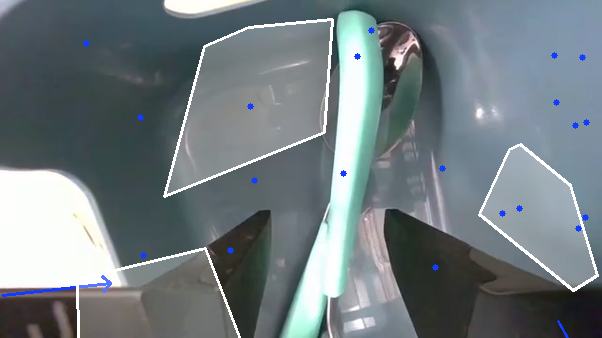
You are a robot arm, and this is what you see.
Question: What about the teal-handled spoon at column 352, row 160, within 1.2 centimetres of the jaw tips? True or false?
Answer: false

